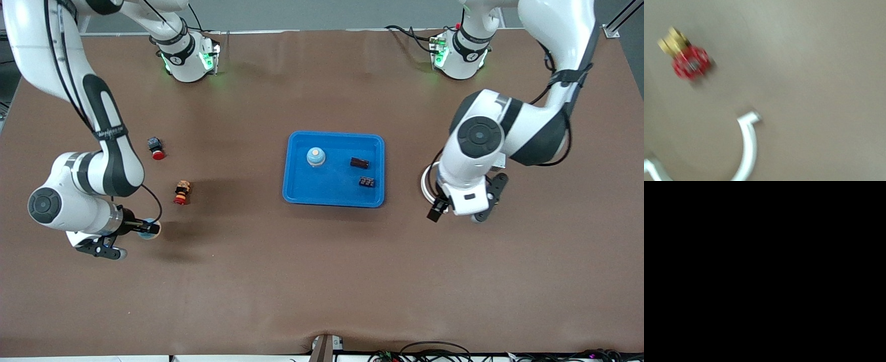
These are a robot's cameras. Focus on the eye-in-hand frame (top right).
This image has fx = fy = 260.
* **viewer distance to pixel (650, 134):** 41 centimeters
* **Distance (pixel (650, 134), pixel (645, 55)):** 12 centimeters
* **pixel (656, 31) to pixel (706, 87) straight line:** 12 centimeters
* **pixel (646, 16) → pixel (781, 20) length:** 21 centimeters
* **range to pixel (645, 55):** 42 centimeters
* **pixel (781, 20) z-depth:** 38 centimeters
